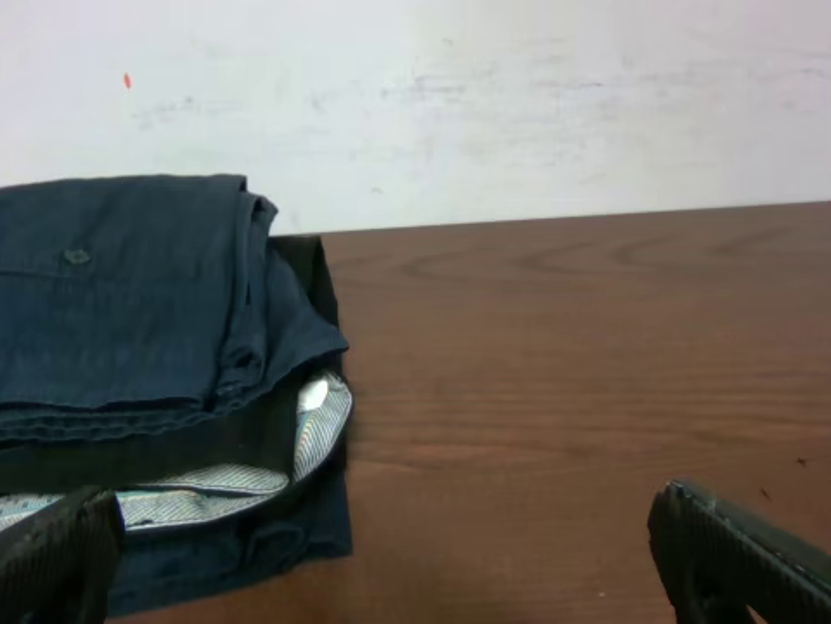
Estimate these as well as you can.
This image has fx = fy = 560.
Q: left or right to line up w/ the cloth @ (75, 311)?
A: left
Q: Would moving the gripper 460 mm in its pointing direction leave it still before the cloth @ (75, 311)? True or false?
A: false
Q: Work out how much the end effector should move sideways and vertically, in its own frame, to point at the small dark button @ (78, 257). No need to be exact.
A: 178 mm left / 40 mm down
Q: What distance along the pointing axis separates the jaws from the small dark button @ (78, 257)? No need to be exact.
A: 230 mm
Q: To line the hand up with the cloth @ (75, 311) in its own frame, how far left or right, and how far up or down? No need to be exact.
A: 165 mm left / 57 mm down
